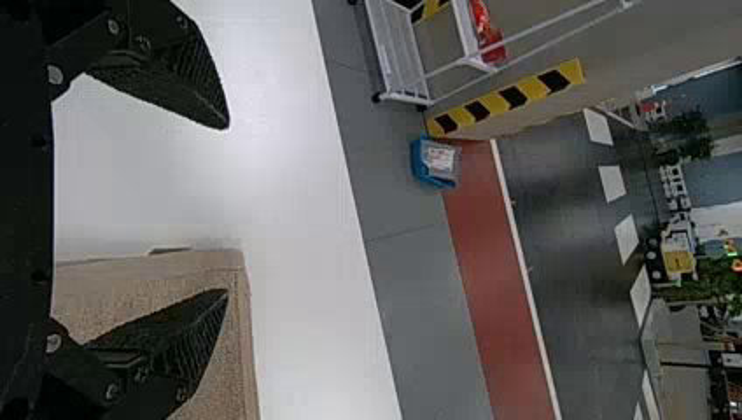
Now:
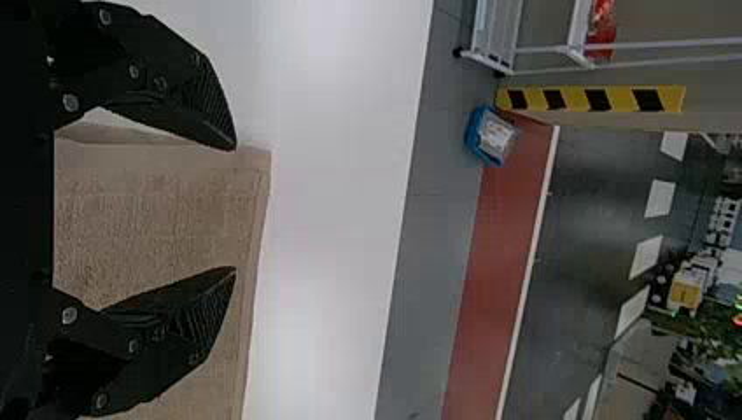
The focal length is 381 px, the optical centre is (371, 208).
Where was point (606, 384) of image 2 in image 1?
[655, 378]
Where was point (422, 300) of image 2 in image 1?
[434, 343]
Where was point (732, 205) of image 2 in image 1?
[674, 170]
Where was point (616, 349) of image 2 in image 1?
[647, 337]
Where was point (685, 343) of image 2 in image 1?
[705, 311]
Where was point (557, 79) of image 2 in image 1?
[472, 93]
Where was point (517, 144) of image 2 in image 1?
[462, 162]
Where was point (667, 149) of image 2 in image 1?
[596, 138]
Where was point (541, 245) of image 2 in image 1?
[527, 254]
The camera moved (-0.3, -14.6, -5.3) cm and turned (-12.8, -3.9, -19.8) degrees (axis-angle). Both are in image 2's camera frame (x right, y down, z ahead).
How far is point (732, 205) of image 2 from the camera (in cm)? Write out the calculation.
Match in image 1: (674, 170)
Lens distortion: small
With the camera's turn undone = (674, 170) rotated by (12.8, 3.9, 19.8) degrees = (734, 198)
Disparity in y = 198 - 205 = -7 px, too small to triangulate
Depth by eye ≈ 1080.9 cm
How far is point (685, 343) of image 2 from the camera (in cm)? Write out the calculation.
Match in image 1: (705, 311)
Lens distortion: small
With the camera's turn undone = (705, 311) rotated by (12.8, 3.9, 19.8) degrees = (687, 337)
Disparity in y = 337 - 343 = -6 px, too small to triangulate
Depth by eye ≈ 740.3 cm
